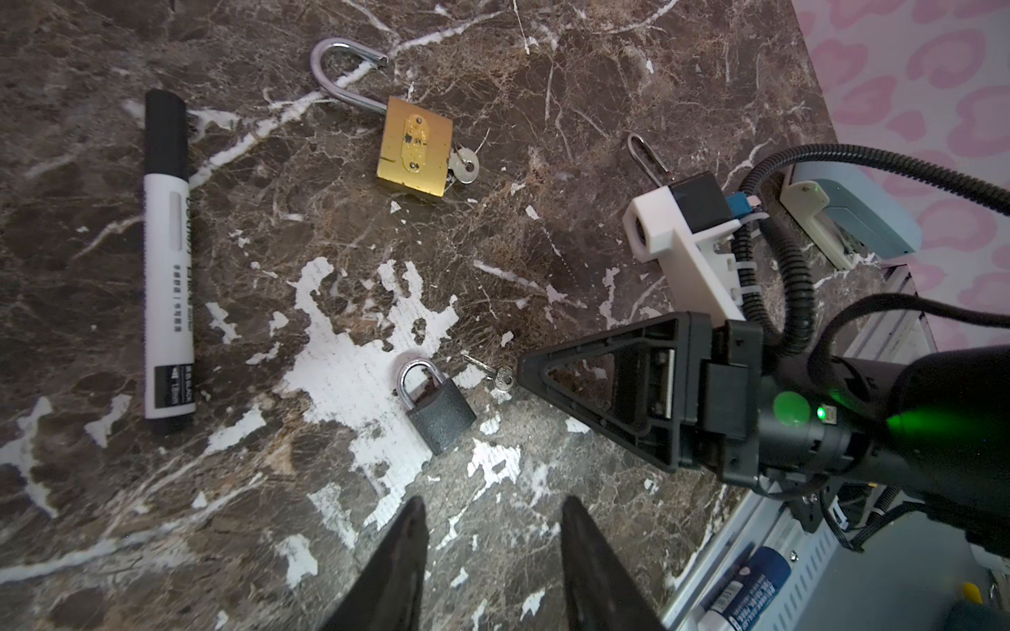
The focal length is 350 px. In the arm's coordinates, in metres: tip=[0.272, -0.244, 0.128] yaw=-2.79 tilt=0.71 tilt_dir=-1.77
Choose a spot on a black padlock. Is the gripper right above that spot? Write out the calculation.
Black padlock: at (440, 407)
Where the gripper would land: (401, 435)
Gap right in the image ≈ 0.018 m
Gap up in the image ≈ 0.016 m
Image right, in the arm's axes = (cos(yaw), sin(yaw)) = (cos(-2.79), sin(-2.79)) = (-0.939, -0.344)
Image up, in the arm's axes = (-sin(yaw), cos(yaw)) = (0.344, -0.939)
Move = gap right * image right + gap up * image up = 0.018 * (-0.939, -0.344) + 0.016 * (0.344, -0.939) = (-0.011, -0.021) m
Goal = tip + move = (0.272, -0.244) + (-0.011, -0.021) = (0.261, -0.265) m
Length of the move = sqrt((-0.011)^2 + (-0.021)^2) = 0.024 m
Lined up (within 0.02 m)? 0.024 >= 0.02, so no
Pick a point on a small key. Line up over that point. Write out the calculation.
Small key: at (495, 372)
Where the gripper would land: (401, 435)
Gap right in the image ≈ 0.059 m
Gap up in the image ≈ 0.033 m
Image right, in the arm's axes = (cos(yaw), sin(yaw)) = (cos(-2.79), sin(-2.79)) = (-0.939, -0.344)
Image up, in the arm's axes = (-sin(yaw), cos(yaw)) = (0.344, -0.939)
Move = gap right * image right + gap up * image up = 0.059 * (-0.939, -0.344) + 0.033 * (0.344, -0.939) = (-0.044, -0.051) m
Goal = tip + move = (0.272, -0.244) + (-0.044, -0.051) = (0.228, -0.295) m
Length of the move = sqrt((-0.044)^2 + (-0.051)^2) = 0.067 m
Lined up to begin with (within 0.02 m)? 0.067 >= 0.02, so no
